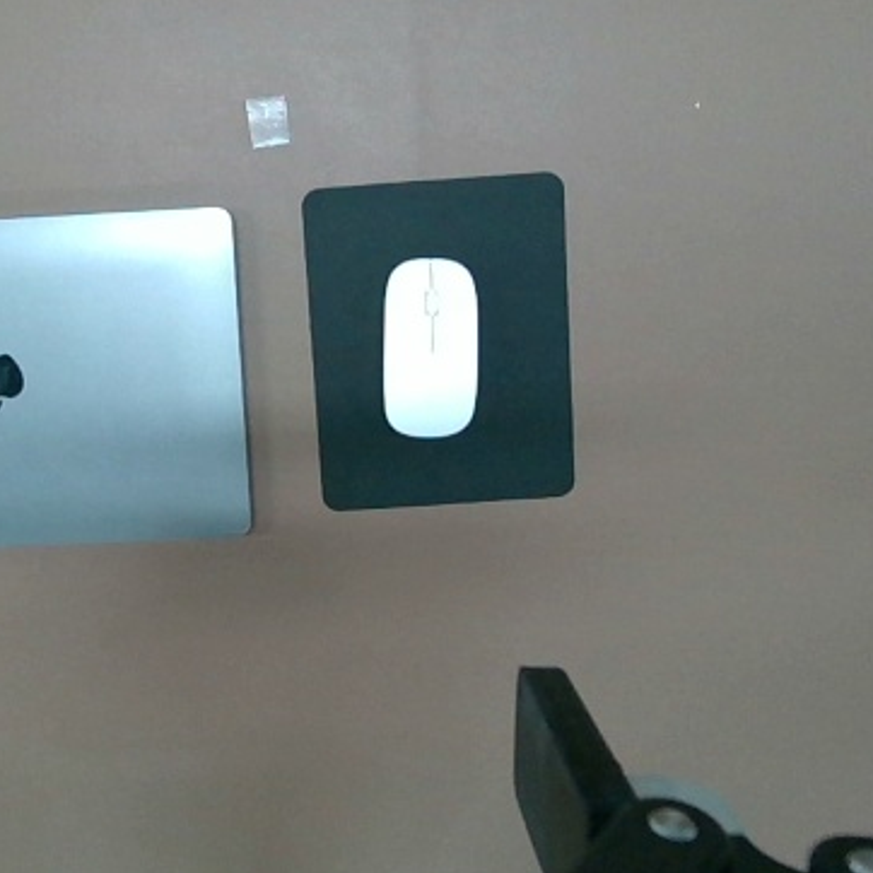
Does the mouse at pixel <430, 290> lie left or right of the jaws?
right

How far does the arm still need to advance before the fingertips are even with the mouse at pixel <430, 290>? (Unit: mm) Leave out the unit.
432

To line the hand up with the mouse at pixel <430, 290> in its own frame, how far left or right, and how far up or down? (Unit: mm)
right by 91 and up by 53

